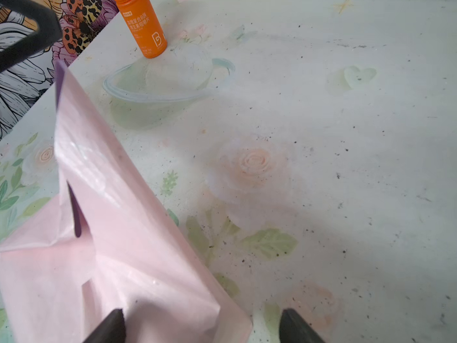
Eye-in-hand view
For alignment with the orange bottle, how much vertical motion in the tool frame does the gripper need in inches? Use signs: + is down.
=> -7.2
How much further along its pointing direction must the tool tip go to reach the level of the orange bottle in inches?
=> 15.2
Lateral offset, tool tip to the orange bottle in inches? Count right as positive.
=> -4.1
